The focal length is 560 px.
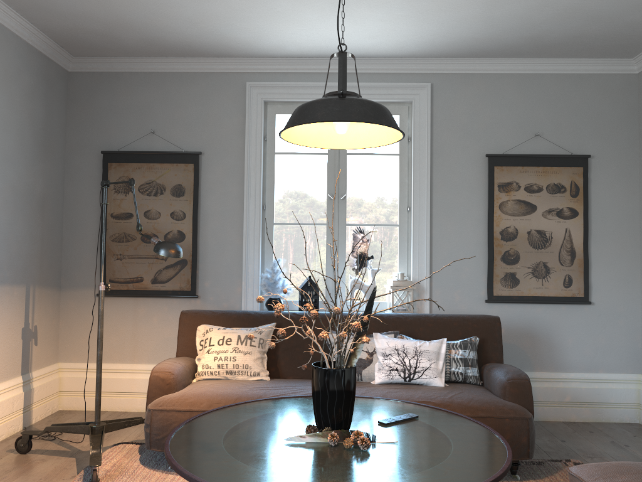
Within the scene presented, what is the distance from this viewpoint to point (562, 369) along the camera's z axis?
421cm

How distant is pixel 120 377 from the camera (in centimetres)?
428

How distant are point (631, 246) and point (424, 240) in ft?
5.17

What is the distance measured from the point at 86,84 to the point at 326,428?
356cm

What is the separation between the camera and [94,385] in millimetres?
4271

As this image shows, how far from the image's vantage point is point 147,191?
170 inches

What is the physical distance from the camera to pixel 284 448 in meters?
2.01

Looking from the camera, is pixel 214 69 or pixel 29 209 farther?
pixel 214 69

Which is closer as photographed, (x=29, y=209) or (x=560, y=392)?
(x=29, y=209)

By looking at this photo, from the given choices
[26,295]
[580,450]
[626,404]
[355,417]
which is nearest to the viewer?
[355,417]

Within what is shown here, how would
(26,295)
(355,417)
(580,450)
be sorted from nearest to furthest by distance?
(355,417)
(580,450)
(26,295)

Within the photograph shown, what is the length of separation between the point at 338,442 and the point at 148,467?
4.82 feet

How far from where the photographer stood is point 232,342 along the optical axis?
137 inches

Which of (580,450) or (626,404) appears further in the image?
(626,404)

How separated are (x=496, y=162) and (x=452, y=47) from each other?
92cm

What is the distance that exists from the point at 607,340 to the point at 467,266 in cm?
118

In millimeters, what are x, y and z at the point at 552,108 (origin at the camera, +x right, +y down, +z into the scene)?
(1790, -999, 4307)

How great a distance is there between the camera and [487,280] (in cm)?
424

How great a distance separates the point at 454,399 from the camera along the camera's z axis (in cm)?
301

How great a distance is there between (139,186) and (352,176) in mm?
1661

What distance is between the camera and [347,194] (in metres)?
4.37

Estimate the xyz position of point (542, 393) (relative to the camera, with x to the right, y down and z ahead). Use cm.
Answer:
(166, 117, 417)

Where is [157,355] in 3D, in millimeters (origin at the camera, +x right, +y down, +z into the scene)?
(-1271, 915, 4310)
